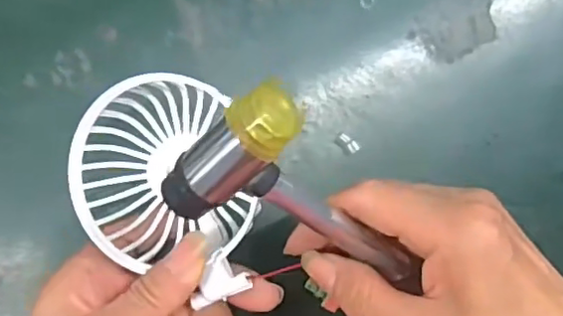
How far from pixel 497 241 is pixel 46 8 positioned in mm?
261

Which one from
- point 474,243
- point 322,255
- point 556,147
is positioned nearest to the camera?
point 474,243

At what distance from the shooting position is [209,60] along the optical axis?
34.7 cm

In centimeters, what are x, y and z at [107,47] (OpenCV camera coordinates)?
(-9.5, -6.1, 33.4)

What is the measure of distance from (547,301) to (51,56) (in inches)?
10.62

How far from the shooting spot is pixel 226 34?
34.7cm

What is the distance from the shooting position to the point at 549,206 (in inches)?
14.10

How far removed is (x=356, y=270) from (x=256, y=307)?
54 millimetres

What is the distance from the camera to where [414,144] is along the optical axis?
1.169ft

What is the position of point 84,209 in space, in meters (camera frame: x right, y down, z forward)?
(-0.092, 0.024, 0.281)

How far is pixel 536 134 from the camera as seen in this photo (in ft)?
1.196

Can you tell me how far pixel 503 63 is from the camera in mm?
364

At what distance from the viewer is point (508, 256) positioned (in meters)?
0.220

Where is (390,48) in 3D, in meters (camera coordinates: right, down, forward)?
(0.064, -0.064, 0.357)

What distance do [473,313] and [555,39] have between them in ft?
0.709

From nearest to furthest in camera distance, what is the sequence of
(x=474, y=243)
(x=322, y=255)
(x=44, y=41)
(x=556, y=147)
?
(x=474, y=243)
(x=322, y=255)
(x=44, y=41)
(x=556, y=147)

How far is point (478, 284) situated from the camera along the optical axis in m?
0.219

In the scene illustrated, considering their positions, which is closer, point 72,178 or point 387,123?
point 72,178

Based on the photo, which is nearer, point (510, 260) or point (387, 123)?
point (510, 260)

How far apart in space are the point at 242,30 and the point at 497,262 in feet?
0.648

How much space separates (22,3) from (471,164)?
270 mm

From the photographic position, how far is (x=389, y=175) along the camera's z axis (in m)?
0.353
